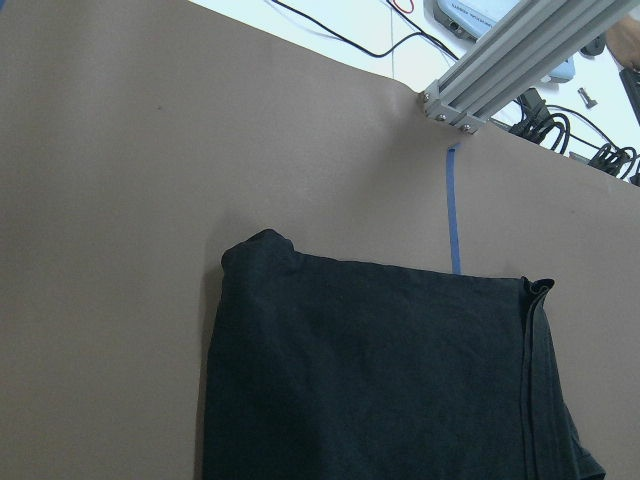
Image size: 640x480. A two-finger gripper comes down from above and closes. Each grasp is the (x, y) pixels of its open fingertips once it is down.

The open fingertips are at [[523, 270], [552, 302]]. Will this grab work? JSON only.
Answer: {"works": true}

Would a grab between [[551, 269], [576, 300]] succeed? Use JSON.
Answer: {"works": false, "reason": "misses"}

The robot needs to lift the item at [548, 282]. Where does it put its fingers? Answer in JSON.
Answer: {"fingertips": [[520, 304], [555, 287]]}

